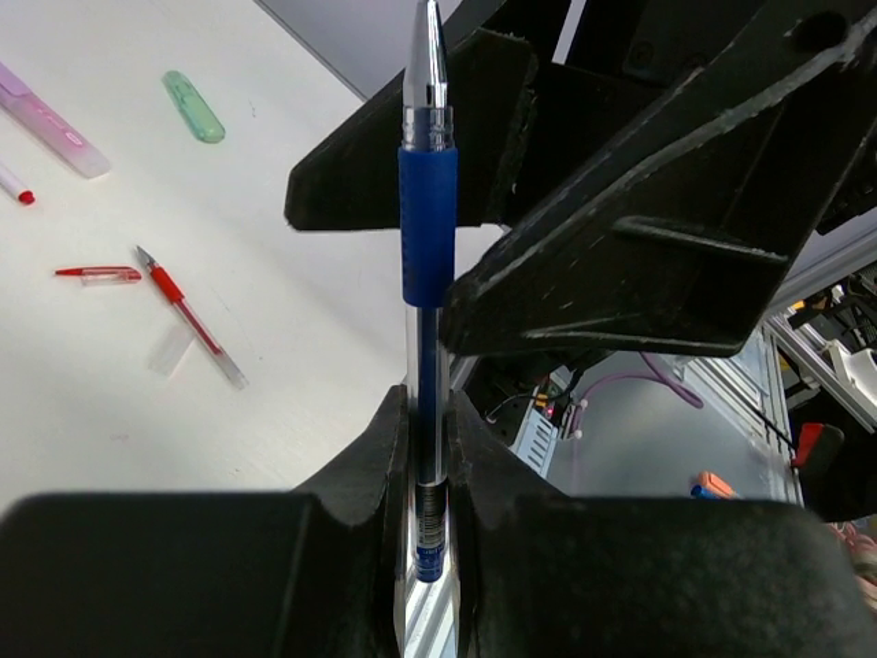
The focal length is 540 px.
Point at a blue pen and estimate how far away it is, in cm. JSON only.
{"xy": [428, 154], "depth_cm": 8.7}
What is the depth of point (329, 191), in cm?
12.0
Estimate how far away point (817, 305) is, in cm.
114.8
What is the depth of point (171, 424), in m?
0.353
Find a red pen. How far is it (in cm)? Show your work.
Pixel: (162, 280)
Edges: (137, 247), (244, 386)
Span in the image = √((244 - 137)² + (386 - 247)²) = 175 px
Actual span ≈ 13.4 cm
Depth = focal length × actual span / span in the image = 540 × 13.4 / 175 = 41.3 cm
